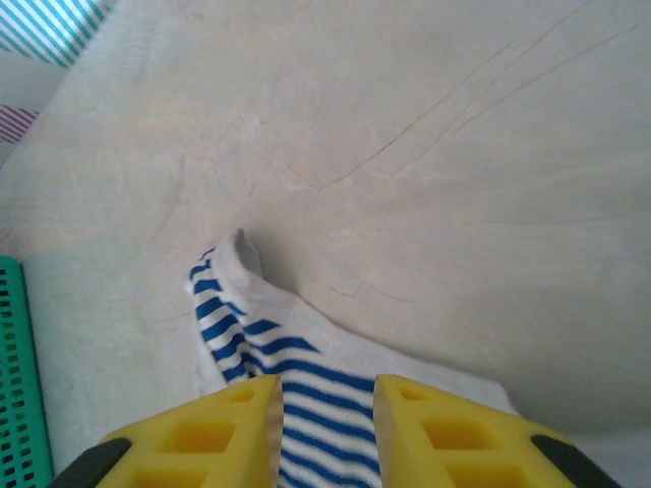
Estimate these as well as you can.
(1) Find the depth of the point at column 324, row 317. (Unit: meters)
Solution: 0.146 m
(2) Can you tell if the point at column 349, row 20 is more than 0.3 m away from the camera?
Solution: no
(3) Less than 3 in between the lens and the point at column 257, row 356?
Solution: no
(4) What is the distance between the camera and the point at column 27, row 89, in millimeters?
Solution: 343 mm
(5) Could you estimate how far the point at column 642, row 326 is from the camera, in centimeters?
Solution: 8.8 cm
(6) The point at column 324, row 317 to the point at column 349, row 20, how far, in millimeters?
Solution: 103 mm
